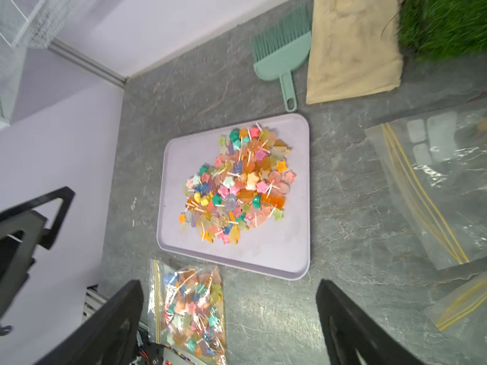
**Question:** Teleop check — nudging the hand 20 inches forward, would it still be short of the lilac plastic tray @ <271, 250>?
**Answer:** No.

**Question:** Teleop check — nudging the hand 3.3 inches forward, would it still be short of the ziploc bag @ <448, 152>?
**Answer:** Yes.

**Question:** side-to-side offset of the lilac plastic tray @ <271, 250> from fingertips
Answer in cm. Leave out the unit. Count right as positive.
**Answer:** 7.9

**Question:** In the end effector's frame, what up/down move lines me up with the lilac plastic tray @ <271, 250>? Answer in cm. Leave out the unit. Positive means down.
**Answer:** 18.5

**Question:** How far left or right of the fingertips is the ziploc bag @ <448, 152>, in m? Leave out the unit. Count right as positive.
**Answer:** 0.284

